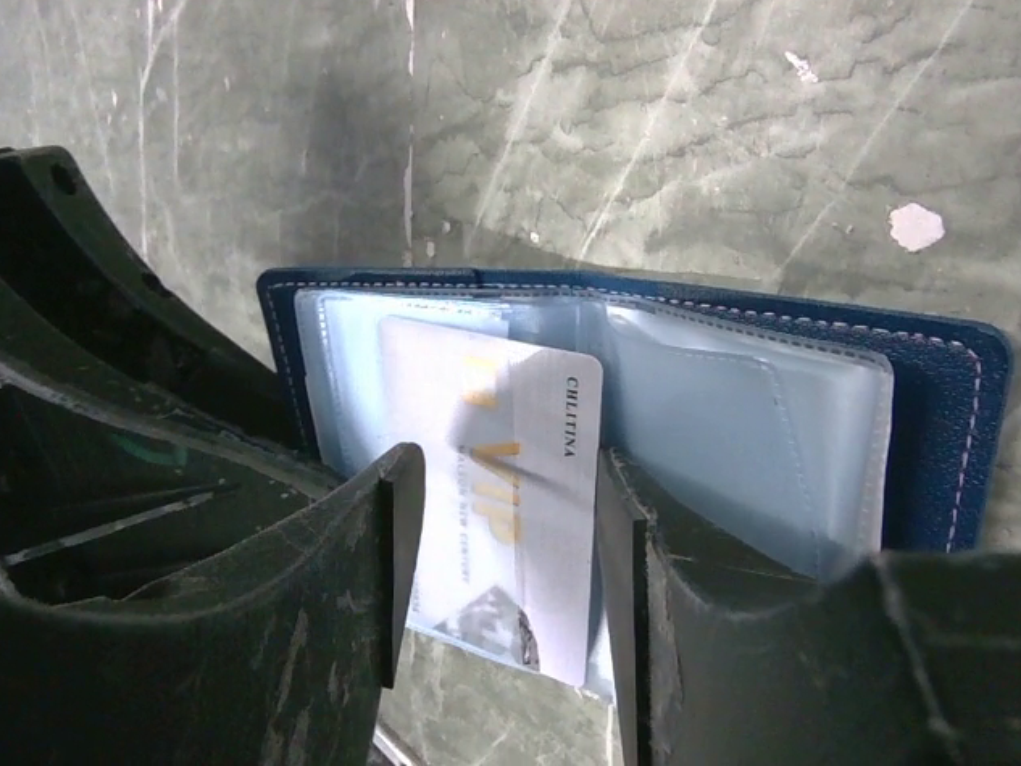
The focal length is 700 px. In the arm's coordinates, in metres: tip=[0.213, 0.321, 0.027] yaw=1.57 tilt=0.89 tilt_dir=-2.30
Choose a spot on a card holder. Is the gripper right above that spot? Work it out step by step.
Card holder: at (954, 428)
Spot straight below the gripper: (519, 459)
Error right in the picture ≈ 0.078 m
Error up in the picture ≈ 0.025 m
Picture right, in the arm's axes = (cos(yaw), sin(yaw)) = (cos(1.57), sin(1.57)) = (0.001, 1.000)
Picture up, in the arm's axes = (-sin(yaw), cos(yaw)) = (-1.000, 0.001)
Move = error right * picture right + error up * picture up = 0.078 * (0.001, 1.000) + 0.025 * (-1.000, 0.001) = (-0.025, 0.078) m
New position = tip + move = (0.213, 0.321) + (-0.025, 0.078) = (0.188, 0.399) m
Length of the move = sqrt((-0.025)^2 + 0.078^2) = 0.082 m
Lined up (within 0.02 m)? 0.082 >= 0.02, so no
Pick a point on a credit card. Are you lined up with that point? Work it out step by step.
Credit card: at (486, 395)
Spot straight below the gripper: (519, 459)
Error right in the picture ≈ -0.007 m
Error up in the picture ≈ 0.013 m
Picture right, in the arm's axes = (cos(yaw), sin(yaw)) = (cos(1.57), sin(1.57)) = (0.001, 1.000)
Picture up, in the arm's axes = (-sin(yaw), cos(yaw)) = (-1.000, 0.001)
Move = error right * picture right + error up * picture up = -0.007 * (0.001, 1.000) + 0.013 * (-1.000, 0.001) = (-0.013, -0.007) m
New position = tip + move = (0.213, 0.321) + (-0.013, -0.007) = (0.200, 0.314) m
Length of the move = sqrt((-0.013)^2 + (-0.007)^2) = 0.015 m
Lined up (within 0.02 m)? 0.015 < 0.02, so yes
